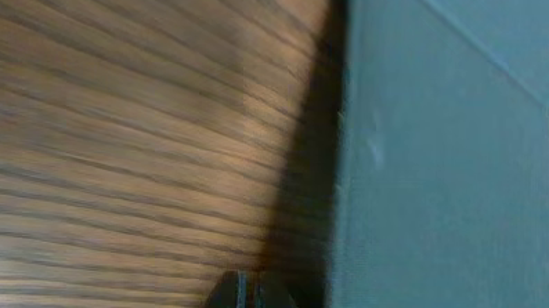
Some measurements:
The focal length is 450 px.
Estimate the camera's range to point (349, 196). Tell me briefly.
About 12.6 cm from the camera.
Point (72, 293) is how far from the camera? Tell me briefly.
Maybe 12.1 cm.
Between point (24, 127) and point (494, 35), what's closest to the camera? Tell me briefly.
Looks like point (24, 127).
